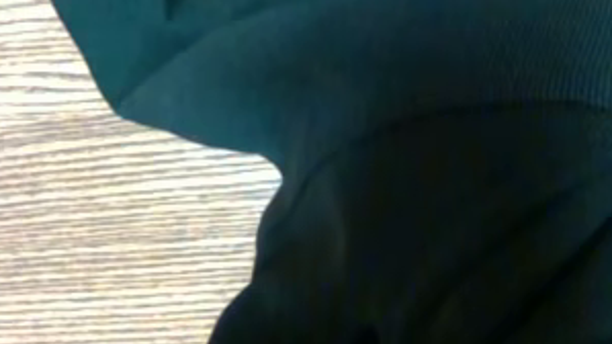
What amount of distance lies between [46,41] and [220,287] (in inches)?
4.26

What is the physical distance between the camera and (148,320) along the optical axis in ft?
0.880

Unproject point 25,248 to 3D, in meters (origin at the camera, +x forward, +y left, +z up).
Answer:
(0.274, 0.104, -0.028)

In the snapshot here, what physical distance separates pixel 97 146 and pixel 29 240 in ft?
0.156

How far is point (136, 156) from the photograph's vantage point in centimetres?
25.4

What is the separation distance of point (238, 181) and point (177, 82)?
0.043 m

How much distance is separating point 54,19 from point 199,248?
0.097 metres

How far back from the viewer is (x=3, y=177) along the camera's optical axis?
27.0 cm

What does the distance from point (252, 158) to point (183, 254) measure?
0.152 feet

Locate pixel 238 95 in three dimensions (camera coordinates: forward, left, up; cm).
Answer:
(21.5, 2.0, 2.4)

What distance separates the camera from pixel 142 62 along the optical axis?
22.9 cm

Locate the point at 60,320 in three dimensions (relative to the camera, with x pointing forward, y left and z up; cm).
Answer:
(27.8, 9.2, -5.6)

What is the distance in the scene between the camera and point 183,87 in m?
0.222

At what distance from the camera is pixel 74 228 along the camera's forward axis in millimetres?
267

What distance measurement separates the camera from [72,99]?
0.255 metres

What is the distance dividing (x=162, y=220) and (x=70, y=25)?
75 millimetres

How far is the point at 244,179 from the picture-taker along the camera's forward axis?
0.245 meters

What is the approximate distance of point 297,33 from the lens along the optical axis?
0.671ft
